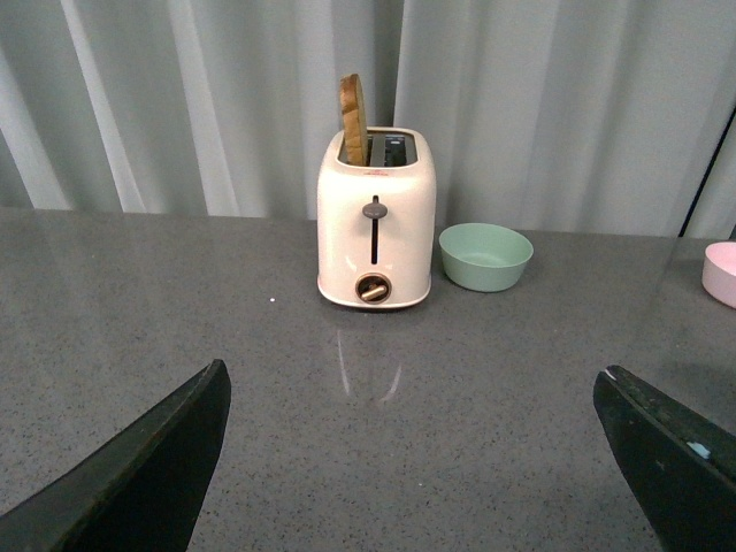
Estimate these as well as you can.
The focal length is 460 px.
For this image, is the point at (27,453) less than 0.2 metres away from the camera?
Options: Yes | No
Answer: No
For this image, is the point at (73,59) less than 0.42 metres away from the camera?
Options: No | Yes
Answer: No
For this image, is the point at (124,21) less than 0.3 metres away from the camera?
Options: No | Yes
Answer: No
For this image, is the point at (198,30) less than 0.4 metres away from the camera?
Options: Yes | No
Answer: No
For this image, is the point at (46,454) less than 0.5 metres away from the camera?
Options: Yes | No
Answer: Yes
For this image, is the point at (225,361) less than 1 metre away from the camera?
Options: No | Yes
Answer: Yes
